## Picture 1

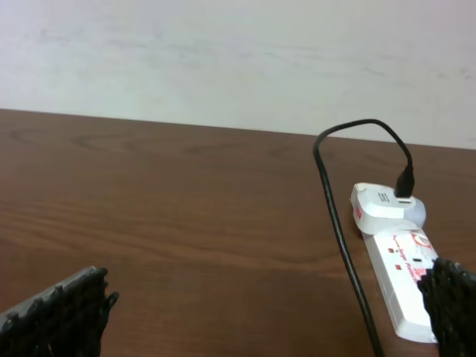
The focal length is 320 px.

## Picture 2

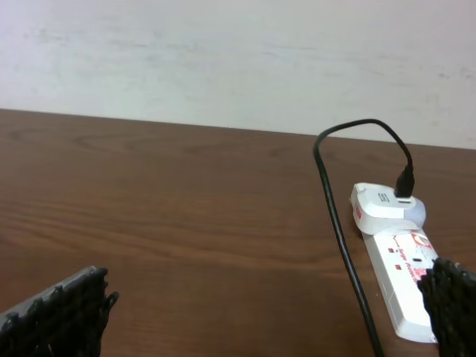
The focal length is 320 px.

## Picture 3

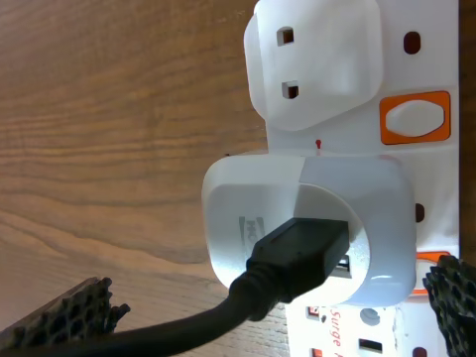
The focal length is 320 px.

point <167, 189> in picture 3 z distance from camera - 19.6 cm
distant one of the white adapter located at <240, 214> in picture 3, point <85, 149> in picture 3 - point <85, 149> in picture 3
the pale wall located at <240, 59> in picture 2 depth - 56.1 cm
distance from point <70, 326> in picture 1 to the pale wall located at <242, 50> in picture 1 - 53.6 cm
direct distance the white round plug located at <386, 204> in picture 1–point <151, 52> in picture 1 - 45.8 cm
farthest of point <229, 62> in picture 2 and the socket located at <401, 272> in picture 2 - point <229, 62> in picture 2
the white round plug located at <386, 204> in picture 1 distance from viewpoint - 32.4 cm
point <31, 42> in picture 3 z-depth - 23.2 cm
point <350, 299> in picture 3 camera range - 9.2 cm
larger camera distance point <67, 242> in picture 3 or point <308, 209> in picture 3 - point <67, 242> in picture 3
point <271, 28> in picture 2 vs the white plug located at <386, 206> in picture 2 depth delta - 20.8 cm
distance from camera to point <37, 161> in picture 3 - 25.9 cm
